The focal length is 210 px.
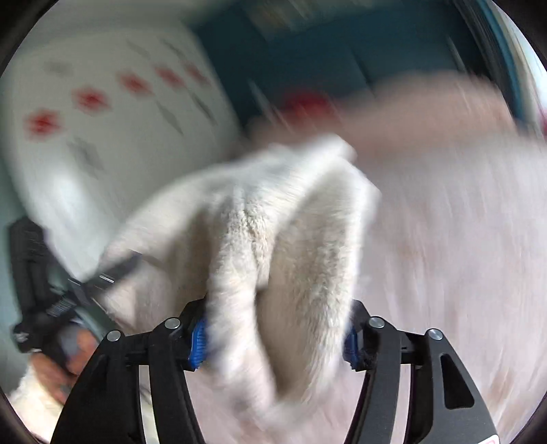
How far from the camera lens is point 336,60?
124.4 centimetres

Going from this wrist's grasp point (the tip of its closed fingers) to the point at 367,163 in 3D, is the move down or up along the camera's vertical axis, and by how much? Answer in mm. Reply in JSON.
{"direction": "up", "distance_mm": 313}

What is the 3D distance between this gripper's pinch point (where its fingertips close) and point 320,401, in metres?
0.218

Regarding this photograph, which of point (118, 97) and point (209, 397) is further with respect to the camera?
point (118, 97)

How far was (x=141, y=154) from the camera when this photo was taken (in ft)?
3.748

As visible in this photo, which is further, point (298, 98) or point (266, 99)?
point (266, 99)

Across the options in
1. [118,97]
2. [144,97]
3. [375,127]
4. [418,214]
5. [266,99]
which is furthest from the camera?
[266,99]

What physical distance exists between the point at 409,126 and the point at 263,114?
4.921ft

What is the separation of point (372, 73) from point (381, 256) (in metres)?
1.611

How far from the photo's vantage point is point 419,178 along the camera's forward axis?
53.0 cm

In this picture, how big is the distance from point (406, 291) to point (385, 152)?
710mm

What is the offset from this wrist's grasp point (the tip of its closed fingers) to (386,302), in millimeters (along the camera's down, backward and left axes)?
(78, -164, -180)

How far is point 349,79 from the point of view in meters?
1.291

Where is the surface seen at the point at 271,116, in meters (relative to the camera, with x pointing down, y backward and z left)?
(-1.061, -1.766, 0.016)

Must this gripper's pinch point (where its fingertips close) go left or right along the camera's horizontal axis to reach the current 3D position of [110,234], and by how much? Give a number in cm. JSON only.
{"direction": "left", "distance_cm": 92.9}

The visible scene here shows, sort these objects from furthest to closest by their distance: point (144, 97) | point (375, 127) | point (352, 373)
point (144, 97) → point (375, 127) → point (352, 373)

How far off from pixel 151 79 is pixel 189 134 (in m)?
0.609

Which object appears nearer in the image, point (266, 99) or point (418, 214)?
point (418, 214)

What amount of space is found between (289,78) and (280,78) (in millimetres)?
78

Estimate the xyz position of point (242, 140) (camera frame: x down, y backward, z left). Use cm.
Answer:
(-94.9, -206.7, 32.6)

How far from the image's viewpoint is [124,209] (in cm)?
103.8

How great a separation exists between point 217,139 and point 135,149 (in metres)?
0.836

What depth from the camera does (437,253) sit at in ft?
1.029

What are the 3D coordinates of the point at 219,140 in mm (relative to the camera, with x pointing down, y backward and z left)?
(-841, -1801, 498)

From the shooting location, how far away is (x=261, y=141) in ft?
3.850

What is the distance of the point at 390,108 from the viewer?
815 millimetres

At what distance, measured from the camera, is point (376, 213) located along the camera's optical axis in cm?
49.7
